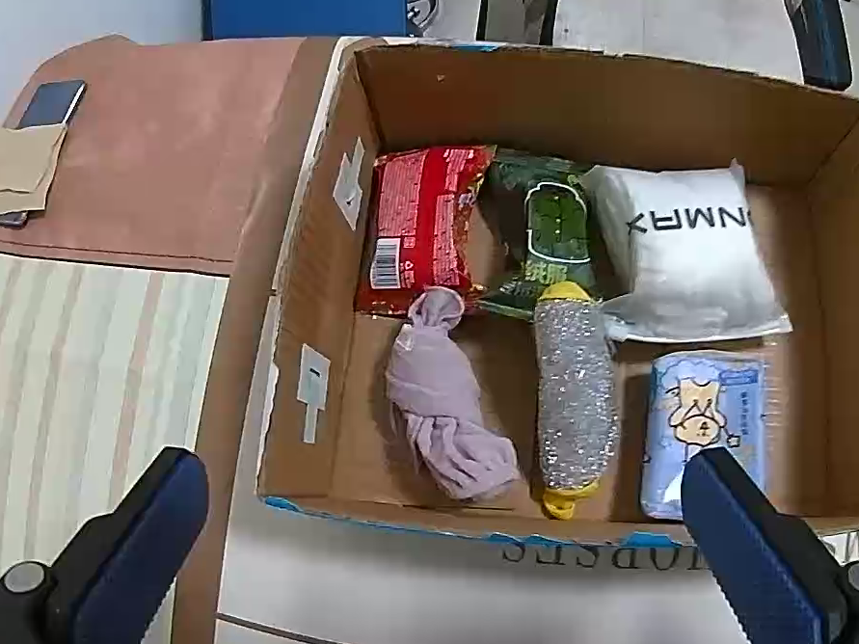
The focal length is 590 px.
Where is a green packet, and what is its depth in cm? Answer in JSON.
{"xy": [536, 206], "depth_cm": 34.6}
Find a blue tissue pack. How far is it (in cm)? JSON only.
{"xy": [708, 398], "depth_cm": 31.0}
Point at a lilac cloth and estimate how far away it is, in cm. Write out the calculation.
Pixel: (429, 381)
Endpoints: (399, 412), (477, 385)
Size in pixels = sqrt((477 - 399)^2 + (412 - 385)^2) = 83 px
Actual size ≈ 4.5 cm
Distance from the camera = focal length * actual size / size in pixels = 590 * 4.5 / 83 = 32.0 cm
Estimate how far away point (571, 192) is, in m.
0.36
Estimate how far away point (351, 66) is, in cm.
32.5
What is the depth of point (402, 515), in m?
0.27
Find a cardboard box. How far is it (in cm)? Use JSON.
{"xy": [847, 411], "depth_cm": 30.2}
